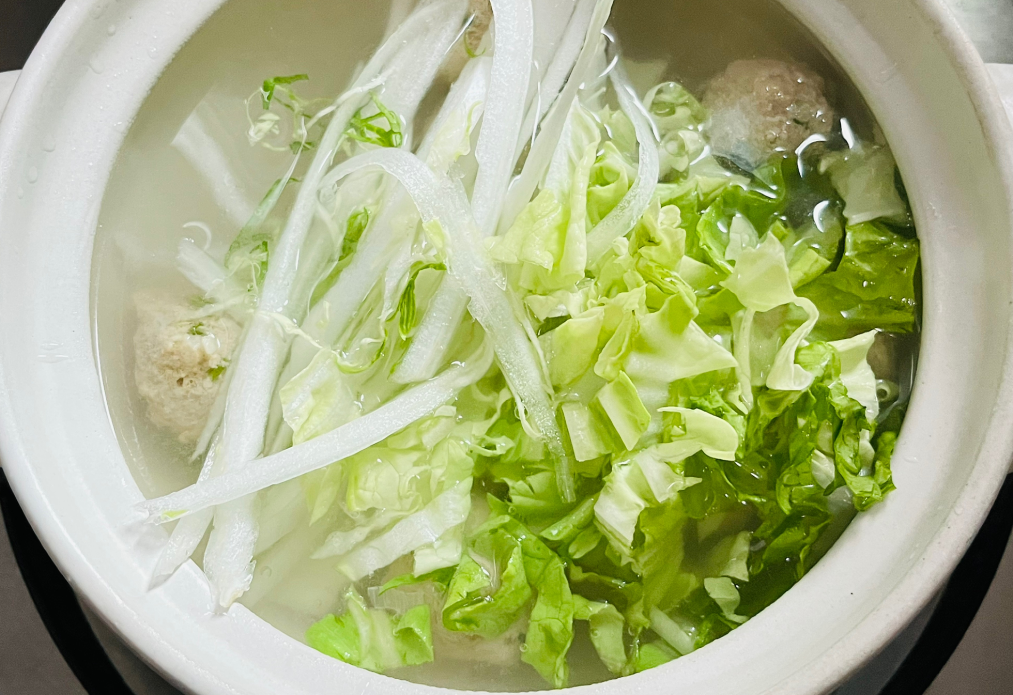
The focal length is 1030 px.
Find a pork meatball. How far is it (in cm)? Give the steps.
Pixel: (179, 362)
Edge pixels: (175, 300), (185, 443)
Span in pixels = sqrt((185 - 175)**2 + (443 - 300)**2) = 143 px
True span ~ 3.6 cm
Depth = focal length * true span / span in pixels = 1030 * 3.6 / 143 = 25.9 cm
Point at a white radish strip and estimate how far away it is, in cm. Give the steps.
Pixel: (319, 447)
Edge pixels: (152, 520), (489, 365)
Span in pixels = sqrt((489 - 152)**2 + (520 - 365)**2) = 371 px
True span ~ 8.9 cm
Depth = focal length * true span / span in pixels = 1030 * 8.9 / 371 = 24.7 cm
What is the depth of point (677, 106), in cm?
28.3
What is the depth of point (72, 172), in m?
0.241
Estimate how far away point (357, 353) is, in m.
0.261
